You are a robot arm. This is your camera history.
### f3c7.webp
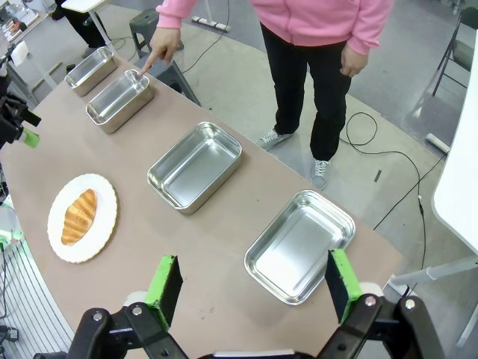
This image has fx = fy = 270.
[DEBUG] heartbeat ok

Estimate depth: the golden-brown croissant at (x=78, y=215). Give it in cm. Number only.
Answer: 52.7
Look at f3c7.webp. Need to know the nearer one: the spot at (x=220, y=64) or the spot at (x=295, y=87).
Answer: spot at (x=295, y=87)
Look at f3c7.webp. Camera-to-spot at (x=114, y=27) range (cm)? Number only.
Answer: 276.9
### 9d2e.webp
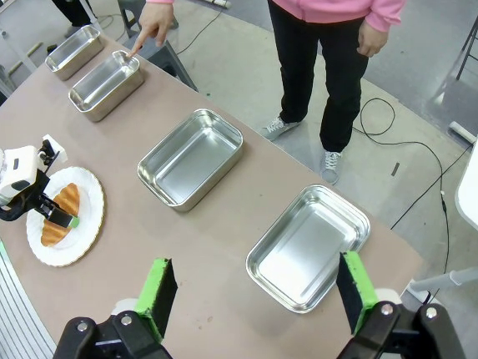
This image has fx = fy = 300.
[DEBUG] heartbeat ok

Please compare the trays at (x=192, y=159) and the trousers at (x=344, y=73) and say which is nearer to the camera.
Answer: trays
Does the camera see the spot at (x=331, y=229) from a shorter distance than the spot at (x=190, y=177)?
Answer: Yes
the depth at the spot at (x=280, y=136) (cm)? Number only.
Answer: 165.4
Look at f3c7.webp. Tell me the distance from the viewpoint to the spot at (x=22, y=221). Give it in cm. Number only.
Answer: 60.0
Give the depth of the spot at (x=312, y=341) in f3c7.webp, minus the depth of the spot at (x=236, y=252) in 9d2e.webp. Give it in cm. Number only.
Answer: -9.1
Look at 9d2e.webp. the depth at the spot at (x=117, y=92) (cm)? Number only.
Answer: 64.8
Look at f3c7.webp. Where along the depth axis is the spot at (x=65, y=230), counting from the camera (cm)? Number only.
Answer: 53.2
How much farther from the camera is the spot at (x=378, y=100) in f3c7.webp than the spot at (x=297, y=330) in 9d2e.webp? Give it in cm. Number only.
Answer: 126.2
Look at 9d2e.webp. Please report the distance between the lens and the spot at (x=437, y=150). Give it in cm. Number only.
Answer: 145.9
